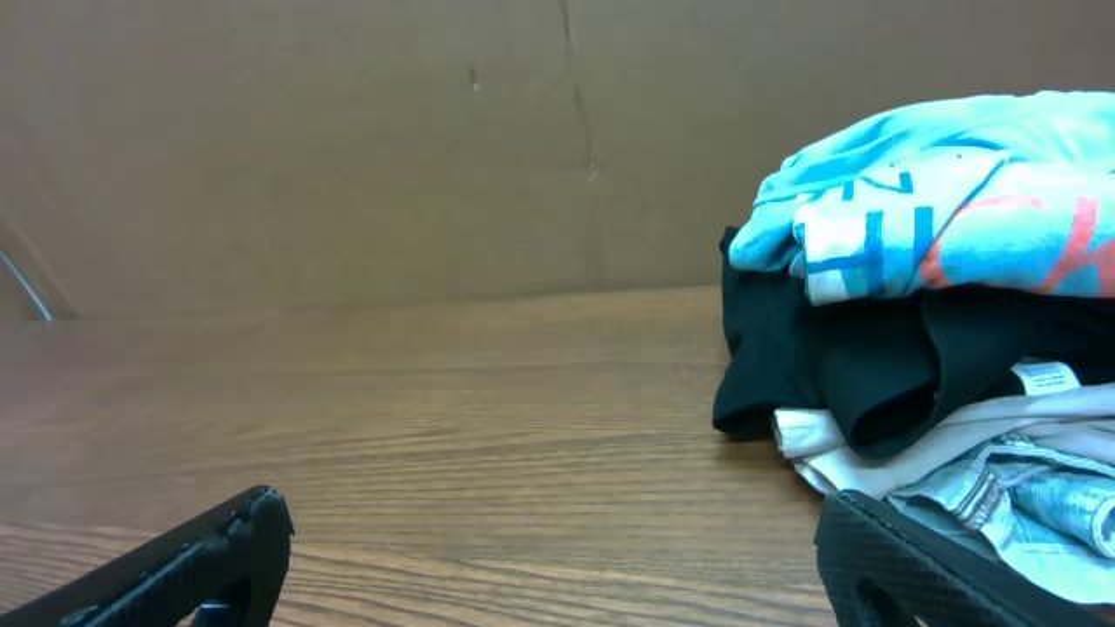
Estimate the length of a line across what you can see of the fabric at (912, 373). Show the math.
True size ≈ 7.8 cm
Edges: (904, 447), (922, 292)
Size in pixels = √((922 − 904)² + (447 − 292)²) = 156 px
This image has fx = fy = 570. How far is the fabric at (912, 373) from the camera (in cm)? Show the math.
Depth = focal length × true size / size in pixels = 570 × 7.8 / 156 = 28.5 cm
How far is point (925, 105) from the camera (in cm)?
35.3
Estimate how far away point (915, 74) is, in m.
0.492
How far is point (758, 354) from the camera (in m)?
0.355
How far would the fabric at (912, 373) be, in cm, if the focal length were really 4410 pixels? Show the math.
Depth = focal length × true size / size in pixels = 4410 × 7.8 / 156 = 220.5 cm
